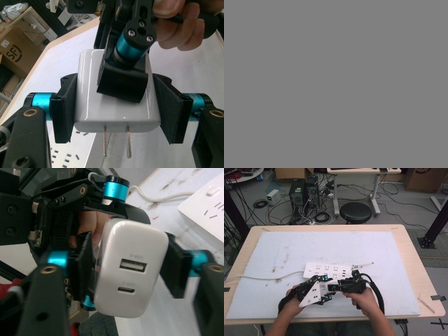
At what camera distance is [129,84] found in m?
0.089

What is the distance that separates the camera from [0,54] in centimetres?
205.5

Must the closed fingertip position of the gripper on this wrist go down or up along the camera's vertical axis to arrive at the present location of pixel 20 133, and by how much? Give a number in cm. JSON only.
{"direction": "down", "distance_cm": 1.7}

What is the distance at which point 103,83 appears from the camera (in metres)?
0.095

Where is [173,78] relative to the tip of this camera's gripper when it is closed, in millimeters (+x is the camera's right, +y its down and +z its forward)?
(82, -9, 102)

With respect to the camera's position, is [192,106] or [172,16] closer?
[192,106]

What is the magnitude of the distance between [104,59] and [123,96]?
0.026 m

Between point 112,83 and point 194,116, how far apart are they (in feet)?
0.156

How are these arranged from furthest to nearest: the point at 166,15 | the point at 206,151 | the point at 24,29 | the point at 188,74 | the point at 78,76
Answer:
1. the point at 24,29
2. the point at 188,74
3. the point at 166,15
4. the point at 78,76
5. the point at 206,151

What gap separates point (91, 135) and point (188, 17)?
0.163m

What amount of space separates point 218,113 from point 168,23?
0.100 meters

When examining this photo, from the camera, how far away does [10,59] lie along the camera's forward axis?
2.109 m

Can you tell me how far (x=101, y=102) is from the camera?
0.088 metres

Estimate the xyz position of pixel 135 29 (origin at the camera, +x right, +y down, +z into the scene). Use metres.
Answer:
(0.013, -0.030, 0.085)

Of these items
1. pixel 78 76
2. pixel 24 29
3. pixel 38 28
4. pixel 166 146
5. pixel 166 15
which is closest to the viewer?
pixel 78 76

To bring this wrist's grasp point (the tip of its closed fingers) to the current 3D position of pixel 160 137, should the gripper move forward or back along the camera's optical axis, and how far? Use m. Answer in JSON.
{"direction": "forward", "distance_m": 0.062}

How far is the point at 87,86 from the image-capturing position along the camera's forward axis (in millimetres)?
92

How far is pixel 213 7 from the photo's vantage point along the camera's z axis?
0.158m

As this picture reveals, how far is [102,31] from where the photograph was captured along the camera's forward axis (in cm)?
14.7

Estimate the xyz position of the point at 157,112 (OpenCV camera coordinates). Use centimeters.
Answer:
(2.6, 1.6, 8.9)

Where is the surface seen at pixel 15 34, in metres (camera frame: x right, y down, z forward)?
(-1.469, -0.765, 2.204)

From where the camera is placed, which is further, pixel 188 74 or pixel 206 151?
pixel 188 74

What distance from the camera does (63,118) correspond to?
7.4 centimetres

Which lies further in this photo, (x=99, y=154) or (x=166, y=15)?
(x=99, y=154)

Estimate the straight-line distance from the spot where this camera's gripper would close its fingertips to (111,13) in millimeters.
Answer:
69

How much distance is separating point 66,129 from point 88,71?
38mm

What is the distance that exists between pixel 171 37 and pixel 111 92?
0.358 ft
